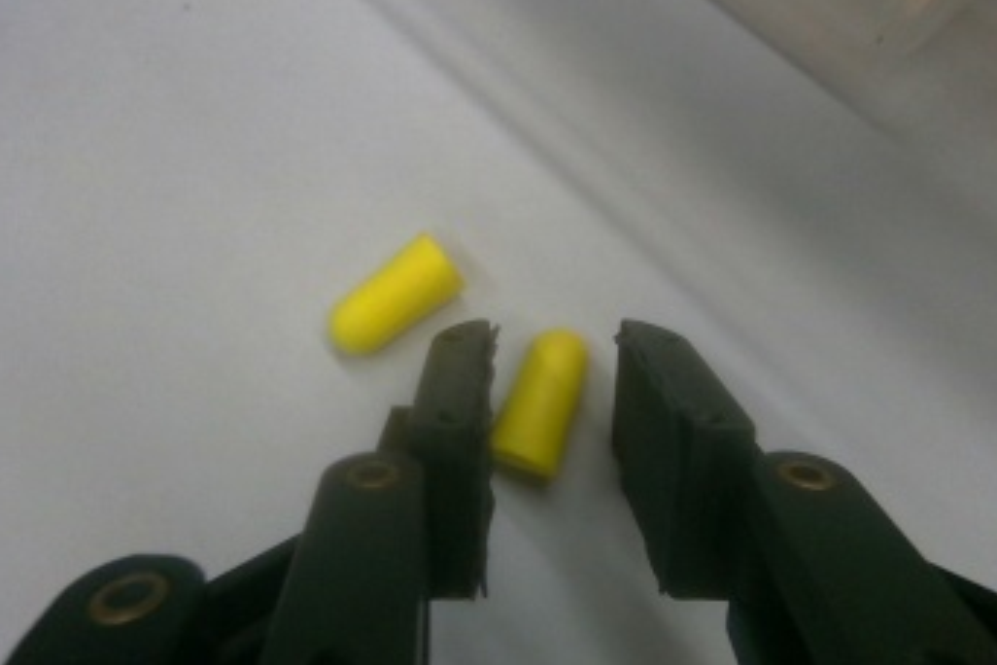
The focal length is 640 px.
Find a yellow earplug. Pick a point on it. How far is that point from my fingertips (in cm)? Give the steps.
Where the fingertips would meet: pixel (547, 363), depth ≈ 11.2 cm
Yellow earplug: pixel (415, 284), depth ≈ 11.1 cm
Ahead = object depth - fingertip depth = 11.1 - 11.2 = -0.1 cm
Right of the fingertips ≈ -2.3 cm
Down from the fingertips ≈ -1.4 cm
Total distance = √(ahead² + right² + down²) = √((-0.1)² + (-2.3)² + (-1.4)²) = 2.7 cm
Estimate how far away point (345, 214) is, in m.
0.127
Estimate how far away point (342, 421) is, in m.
0.114
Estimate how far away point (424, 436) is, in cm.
7.0
